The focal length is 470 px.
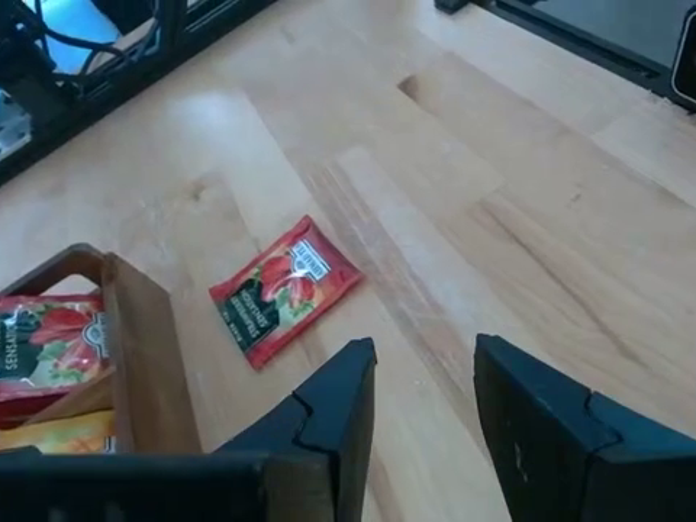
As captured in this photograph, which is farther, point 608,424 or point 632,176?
point 632,176

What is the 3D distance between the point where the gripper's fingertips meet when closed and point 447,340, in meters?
0.11

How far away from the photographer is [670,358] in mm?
171

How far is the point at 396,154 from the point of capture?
297 millimetres

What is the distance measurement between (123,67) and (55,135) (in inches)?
3.97

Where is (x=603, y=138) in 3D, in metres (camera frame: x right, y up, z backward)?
(0.135, 0.065, -0.239)

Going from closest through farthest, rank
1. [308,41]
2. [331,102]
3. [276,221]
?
[276,221]
[331,102]
[308,41]

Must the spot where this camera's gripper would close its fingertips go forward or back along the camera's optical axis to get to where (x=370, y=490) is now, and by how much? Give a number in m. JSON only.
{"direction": "forward", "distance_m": 0.083}

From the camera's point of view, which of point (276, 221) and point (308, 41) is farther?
point (308, 41)

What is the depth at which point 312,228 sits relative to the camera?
28.5cm

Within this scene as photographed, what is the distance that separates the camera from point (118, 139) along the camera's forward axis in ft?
1.53

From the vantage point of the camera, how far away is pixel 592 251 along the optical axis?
208mm

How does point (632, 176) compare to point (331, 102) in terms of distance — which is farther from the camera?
point (331, 102)

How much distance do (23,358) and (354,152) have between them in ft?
0.71

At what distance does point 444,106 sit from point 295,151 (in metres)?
0.11

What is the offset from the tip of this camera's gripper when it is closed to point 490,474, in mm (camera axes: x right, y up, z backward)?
(38, -62, -67)

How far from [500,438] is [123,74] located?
532mm

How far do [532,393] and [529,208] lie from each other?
0.588ft

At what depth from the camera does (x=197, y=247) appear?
32.5cm

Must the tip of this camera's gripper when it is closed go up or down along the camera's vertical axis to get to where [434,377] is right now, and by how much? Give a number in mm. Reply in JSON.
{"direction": "down", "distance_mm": 31}

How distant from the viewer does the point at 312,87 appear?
1.239 feet

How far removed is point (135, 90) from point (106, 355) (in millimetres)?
357

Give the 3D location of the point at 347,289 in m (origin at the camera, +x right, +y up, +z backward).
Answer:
(0.000, -0.015, -0.250)

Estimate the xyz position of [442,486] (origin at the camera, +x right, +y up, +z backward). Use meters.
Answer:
(0.037, -0.088, -0.180)

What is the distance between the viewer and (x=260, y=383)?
0.24 meters

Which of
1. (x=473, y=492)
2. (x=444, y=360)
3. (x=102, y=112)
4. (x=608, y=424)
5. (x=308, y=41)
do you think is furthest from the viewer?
(x=102, y=112)

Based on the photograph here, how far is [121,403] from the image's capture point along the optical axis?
0.698 feet
